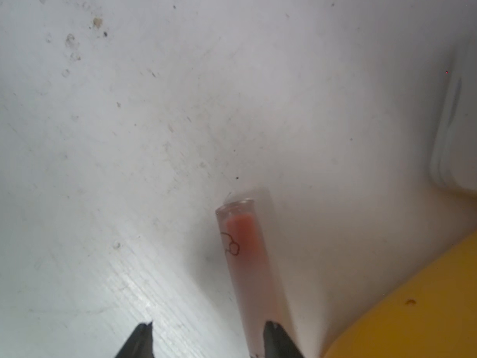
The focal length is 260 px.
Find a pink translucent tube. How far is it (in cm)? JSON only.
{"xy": [247, 255], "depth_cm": 11.8}
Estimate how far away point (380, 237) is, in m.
0.12
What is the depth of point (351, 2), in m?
0.11
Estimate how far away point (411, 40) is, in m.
0.11
